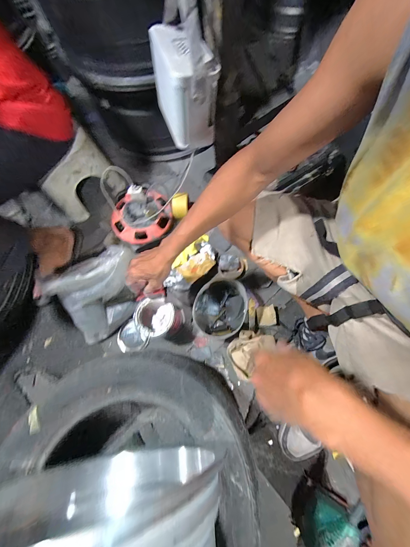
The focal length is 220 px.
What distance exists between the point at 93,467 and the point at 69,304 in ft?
1.22

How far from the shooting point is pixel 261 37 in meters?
0.77

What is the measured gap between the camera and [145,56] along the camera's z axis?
0.56 m

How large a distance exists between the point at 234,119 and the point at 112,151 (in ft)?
1.70

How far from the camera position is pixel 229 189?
37.1 cm

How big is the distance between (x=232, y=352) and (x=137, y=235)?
464 mm

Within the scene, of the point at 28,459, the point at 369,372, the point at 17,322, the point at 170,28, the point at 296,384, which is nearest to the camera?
the point at 296,384

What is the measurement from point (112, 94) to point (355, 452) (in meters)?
0.93

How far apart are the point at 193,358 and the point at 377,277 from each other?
0.53 metres

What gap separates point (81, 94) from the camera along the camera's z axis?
2.974ft

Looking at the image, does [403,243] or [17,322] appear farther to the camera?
[17,322]

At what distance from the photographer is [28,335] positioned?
0.73 m

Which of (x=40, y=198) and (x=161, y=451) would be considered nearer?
(x=161, y=451)

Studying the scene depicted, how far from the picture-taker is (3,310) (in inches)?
26.96

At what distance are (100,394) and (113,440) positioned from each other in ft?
0.72

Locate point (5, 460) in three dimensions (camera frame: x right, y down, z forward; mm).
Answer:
(-386, 361, 489)

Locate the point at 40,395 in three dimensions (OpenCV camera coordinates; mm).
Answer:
(-440, 323, 654)

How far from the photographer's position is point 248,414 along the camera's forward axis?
2.021 ft

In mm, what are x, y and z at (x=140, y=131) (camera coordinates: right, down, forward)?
(-238, -538, 805)

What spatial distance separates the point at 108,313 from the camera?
2.226 ft

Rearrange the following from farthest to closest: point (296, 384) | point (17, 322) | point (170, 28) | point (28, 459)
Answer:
point (17, 322), point (28, 459), point (170, 28), point (296, 384)

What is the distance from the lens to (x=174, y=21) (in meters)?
0.44

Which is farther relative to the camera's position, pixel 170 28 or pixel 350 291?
pixel 170 28
